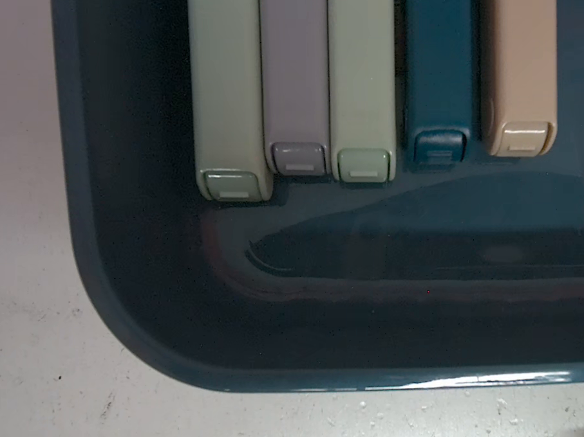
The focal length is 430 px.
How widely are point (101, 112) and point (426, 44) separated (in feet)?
0.40

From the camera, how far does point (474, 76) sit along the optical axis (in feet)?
0.61

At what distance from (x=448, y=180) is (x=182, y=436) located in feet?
0.57

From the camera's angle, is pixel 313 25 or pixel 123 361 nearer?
pixel 313 25

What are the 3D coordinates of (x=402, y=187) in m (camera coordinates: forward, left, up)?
(0.210, -0.054, 0.015)

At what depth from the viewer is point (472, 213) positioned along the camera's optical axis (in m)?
0.20

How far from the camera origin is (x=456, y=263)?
0.20 metres

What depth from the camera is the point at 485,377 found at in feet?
0.43

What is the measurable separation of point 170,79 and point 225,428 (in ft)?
0.49

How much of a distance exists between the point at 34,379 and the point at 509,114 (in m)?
0.24

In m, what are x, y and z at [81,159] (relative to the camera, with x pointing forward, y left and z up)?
(0.156, 0.061, 0.015)

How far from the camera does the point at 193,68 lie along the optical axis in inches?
7.94

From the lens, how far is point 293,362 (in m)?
0.15

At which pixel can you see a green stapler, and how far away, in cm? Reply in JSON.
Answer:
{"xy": [362, 42], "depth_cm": 18.9}

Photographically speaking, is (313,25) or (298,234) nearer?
(313,25)

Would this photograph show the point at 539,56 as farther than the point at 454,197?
No

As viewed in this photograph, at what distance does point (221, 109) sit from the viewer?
0.20 meters

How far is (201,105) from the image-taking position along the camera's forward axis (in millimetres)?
199
